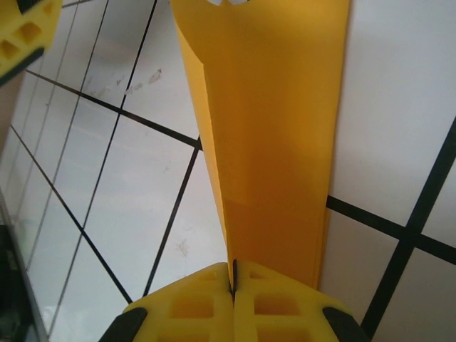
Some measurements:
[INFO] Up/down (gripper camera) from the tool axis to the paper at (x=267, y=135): up
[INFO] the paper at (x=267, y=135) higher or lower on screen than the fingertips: higher
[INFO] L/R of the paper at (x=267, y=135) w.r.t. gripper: right
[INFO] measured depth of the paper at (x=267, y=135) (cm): 11
